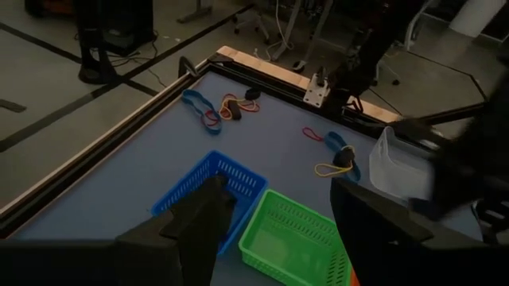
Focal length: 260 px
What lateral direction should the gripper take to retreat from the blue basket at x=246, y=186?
right
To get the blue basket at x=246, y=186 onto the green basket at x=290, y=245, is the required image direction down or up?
down
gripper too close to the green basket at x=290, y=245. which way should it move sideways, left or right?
left
